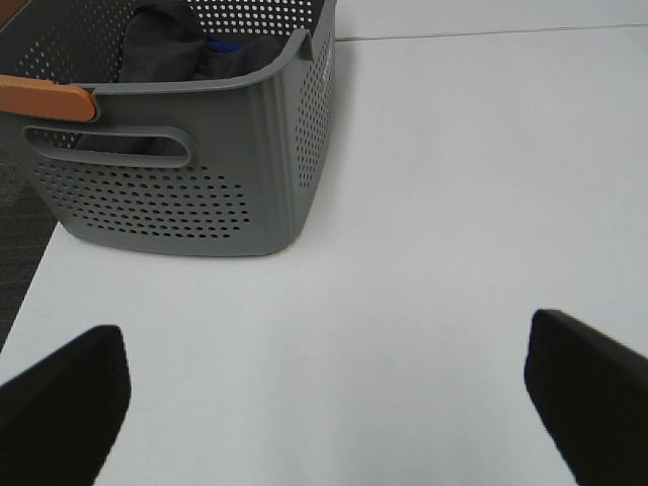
(1) Which one is closer up, the surface at (95,120) or the surface at (48,394)?
Solution: the surface at (48,394)
(2) In this picture, how far from the camera is the surface at (319,255) (millimetres)?
Solution: approximately 451 mm
(3) So how far is the surface at (442,415) from the surface at (95,120) (millimetres)?
Solution: approximately 311 mm
(4) Estimate the true distance between the surface at (242,33) and the surface at (586,230). Measure in millimetres.
Solution: approximately 444 mm
(5) Give the depth of the surface at (442,415) relative to the camera. Measure in millimetres.
Solution: approximately 356 mm
(6) Depth-wise, the surface at (135,132) or the surface at (242,33): which comes first?
Solution: the surface at (135,132)
(7) Distance of the surface at (586,230) from the lens (millimetres)?
Solution: approximately 460 mm
